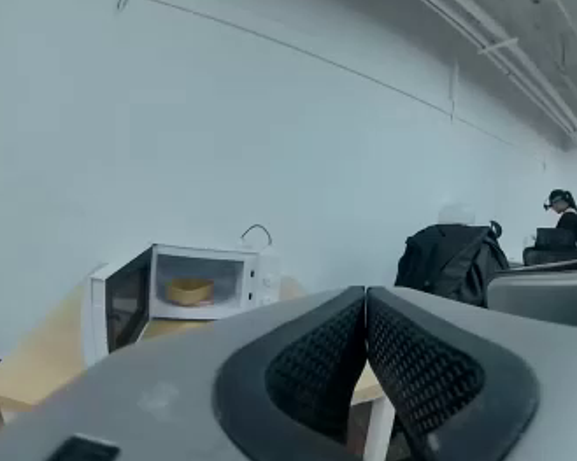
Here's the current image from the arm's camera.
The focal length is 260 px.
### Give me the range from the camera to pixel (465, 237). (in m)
0.977

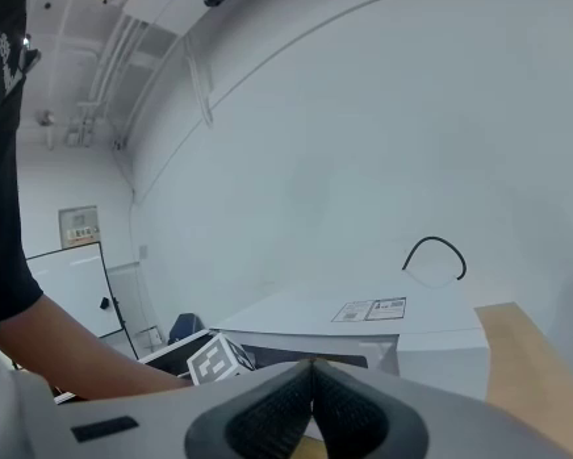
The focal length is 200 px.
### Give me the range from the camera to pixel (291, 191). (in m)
0.859

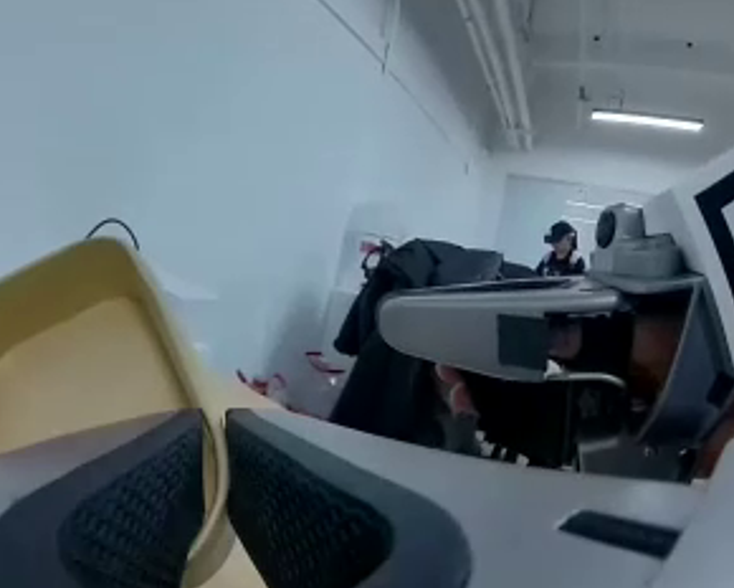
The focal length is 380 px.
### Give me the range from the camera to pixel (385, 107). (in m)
2.141

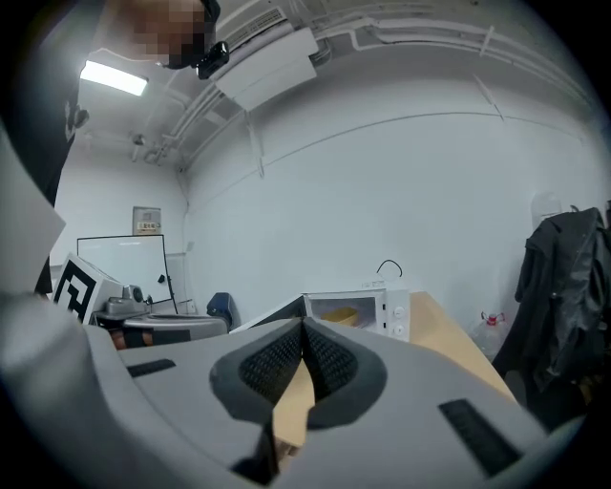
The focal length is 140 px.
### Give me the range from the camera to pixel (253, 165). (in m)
1.335

